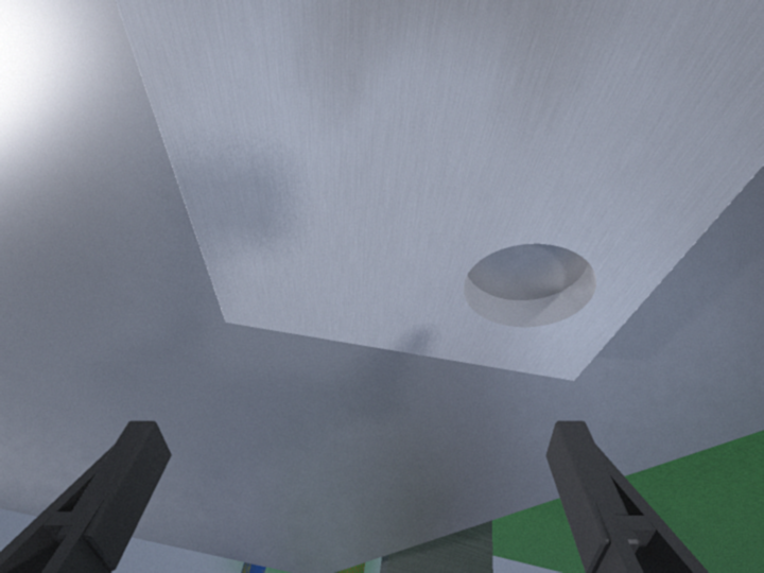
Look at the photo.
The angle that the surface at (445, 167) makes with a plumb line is 90 degrees.
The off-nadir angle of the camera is 50 degrees.
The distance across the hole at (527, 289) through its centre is 2.0 inches.
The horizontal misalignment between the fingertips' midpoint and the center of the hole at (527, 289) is 2.5 inches.
